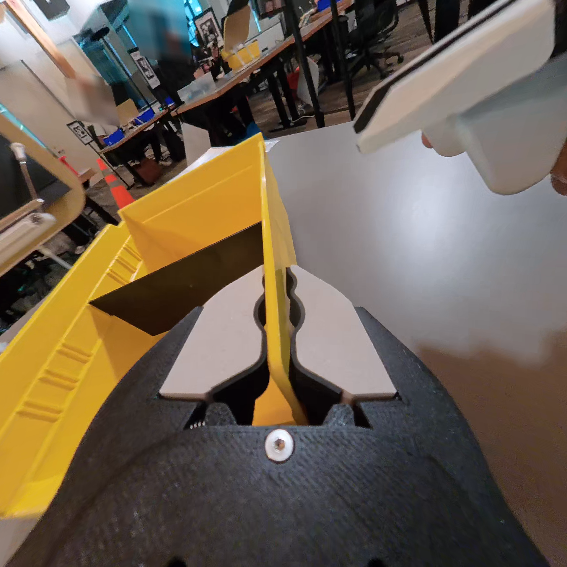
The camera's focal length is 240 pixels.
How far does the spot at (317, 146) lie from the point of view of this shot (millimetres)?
449 millimetres from the camera.
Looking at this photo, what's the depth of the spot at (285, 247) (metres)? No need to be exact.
About 0.19 metres.
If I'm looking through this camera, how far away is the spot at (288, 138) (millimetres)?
The depth is 541 millimetres.
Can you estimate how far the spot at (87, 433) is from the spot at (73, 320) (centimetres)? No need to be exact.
Roughly 21 centimetres.
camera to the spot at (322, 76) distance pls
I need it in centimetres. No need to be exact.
It's roughly 345 centimetres from the lens.
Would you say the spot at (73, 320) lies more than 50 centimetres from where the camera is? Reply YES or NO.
NO
